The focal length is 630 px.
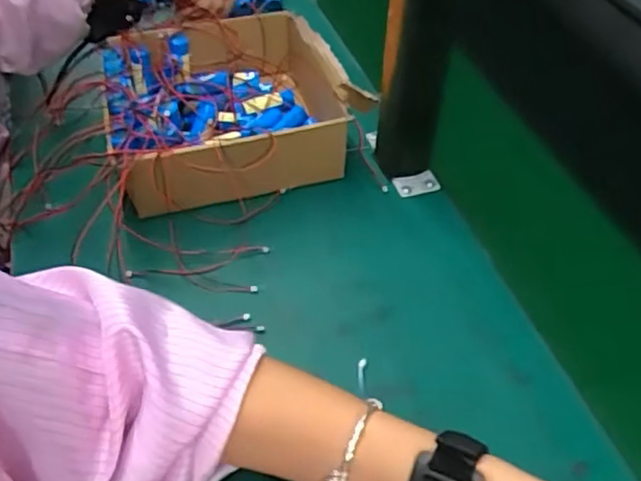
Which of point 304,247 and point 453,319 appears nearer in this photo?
point 453,319

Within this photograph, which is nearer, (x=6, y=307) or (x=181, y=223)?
(x=6, y=307)

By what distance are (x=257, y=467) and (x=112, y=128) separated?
0.326m

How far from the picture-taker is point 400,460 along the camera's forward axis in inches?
12.65

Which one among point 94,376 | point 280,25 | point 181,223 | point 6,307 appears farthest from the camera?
point 280,25

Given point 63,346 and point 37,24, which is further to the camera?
point 37,24

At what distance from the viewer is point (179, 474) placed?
13.36 inches

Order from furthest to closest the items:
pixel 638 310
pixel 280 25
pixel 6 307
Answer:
pixel 280 25 → pixel 638 310 → pixel 6 307

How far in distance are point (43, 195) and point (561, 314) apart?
1.531 feet

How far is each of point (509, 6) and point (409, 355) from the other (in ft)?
4.179

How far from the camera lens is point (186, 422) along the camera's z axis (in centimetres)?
32.5

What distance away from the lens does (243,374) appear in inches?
13.71

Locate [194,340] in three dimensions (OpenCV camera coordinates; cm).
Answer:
(-7.0, 5.5, 34.8)

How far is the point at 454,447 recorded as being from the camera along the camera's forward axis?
314 millimetres

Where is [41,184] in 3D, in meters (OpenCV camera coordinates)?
(-0.252, -0.051, 0.573)

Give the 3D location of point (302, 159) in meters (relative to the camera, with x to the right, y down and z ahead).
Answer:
(-0.016, -0.073, 0.576)

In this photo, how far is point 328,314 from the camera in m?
0.502

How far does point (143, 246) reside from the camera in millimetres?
532

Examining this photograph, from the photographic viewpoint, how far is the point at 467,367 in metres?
0.471

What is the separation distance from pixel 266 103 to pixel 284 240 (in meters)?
0.174

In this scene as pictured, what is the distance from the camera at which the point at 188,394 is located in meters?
0.329

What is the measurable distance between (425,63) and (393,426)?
1.018ft

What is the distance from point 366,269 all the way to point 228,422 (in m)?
0.224
